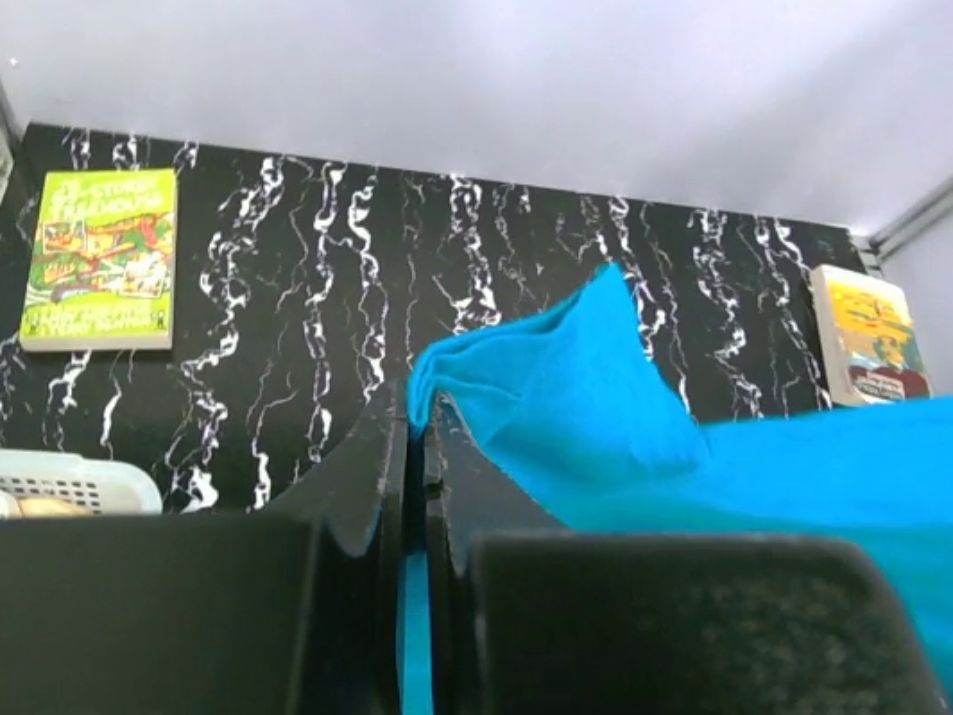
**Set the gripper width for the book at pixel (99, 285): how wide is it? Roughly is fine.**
To fit around the book at pixel (99, 285), the fingers should spread 13 centimeters.

